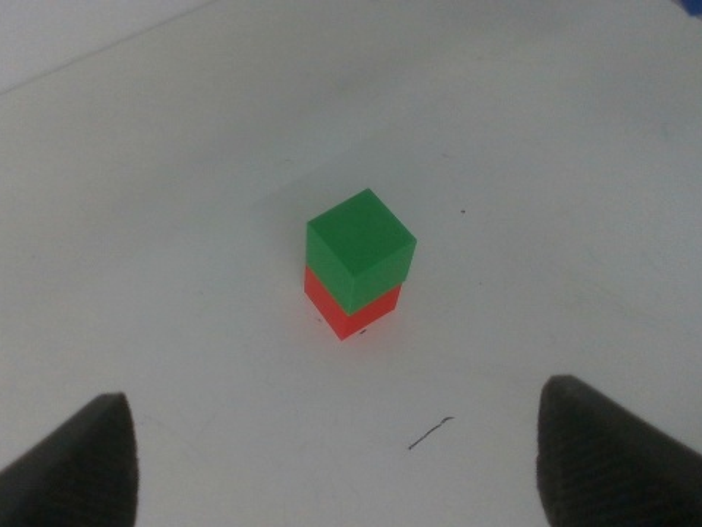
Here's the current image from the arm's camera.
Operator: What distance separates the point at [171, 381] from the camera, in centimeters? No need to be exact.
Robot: Approx. 46 cm
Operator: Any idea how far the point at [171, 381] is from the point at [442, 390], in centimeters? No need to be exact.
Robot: Approx. 19 cm
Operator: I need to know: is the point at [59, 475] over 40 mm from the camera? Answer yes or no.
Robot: Yes
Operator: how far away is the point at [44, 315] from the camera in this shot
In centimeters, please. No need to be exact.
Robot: Approx. 48 cm
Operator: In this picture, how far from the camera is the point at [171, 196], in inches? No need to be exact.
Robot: Approx. 21 in
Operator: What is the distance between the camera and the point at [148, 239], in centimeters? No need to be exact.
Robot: Approx. 52 cm
